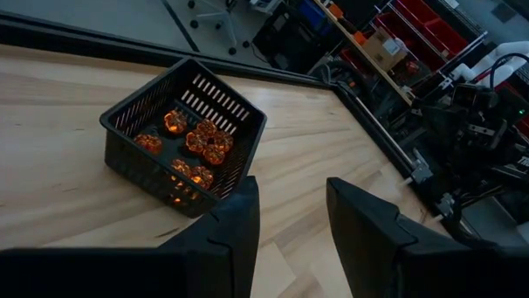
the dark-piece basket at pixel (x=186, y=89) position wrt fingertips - Left 0.110 metres, then up 0.003 metres, then forward 0.229 metres
